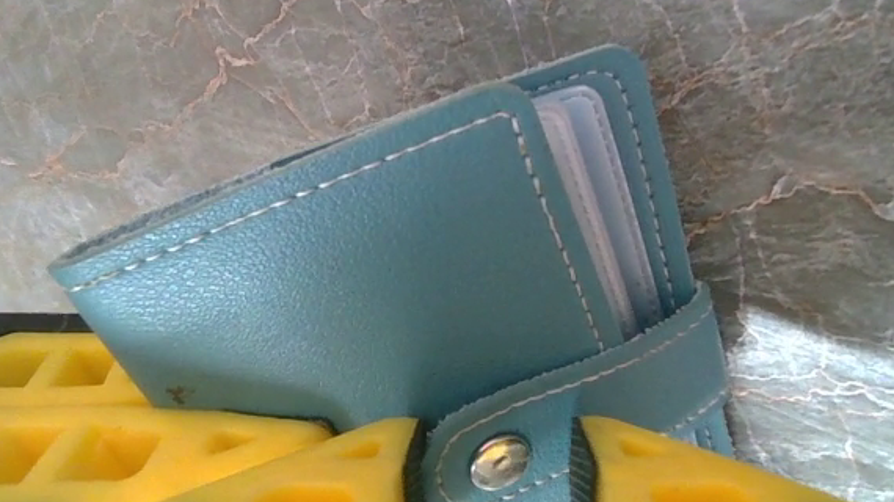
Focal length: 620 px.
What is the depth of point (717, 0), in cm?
9.2
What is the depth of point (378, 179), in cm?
7.8
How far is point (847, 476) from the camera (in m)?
0.109
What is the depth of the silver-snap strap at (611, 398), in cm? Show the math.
Physical size ≈ 5.1 cm
Endpoints: (427, 495), (717, 343)
Apparent size = √((717 − 427)² + (495 − 343)²) = 327 px
Depth = focal length × physical size / apparent size = 620 × 5.1 / 327 = 9.7 cm
